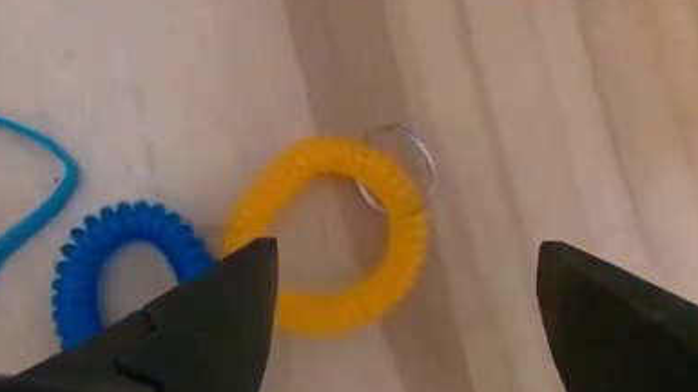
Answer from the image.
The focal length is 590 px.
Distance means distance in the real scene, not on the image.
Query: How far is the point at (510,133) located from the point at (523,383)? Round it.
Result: 0.07 m
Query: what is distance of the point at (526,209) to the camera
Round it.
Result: 0.17 m
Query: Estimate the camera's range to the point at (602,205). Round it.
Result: 0.17 m
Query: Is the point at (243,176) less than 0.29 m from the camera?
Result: Yes
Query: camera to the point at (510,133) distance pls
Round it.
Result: 0.17 m
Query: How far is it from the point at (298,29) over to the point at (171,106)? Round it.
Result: 0.04 m
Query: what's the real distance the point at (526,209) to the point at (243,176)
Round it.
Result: 0.08 m
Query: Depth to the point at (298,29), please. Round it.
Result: 0.16 m
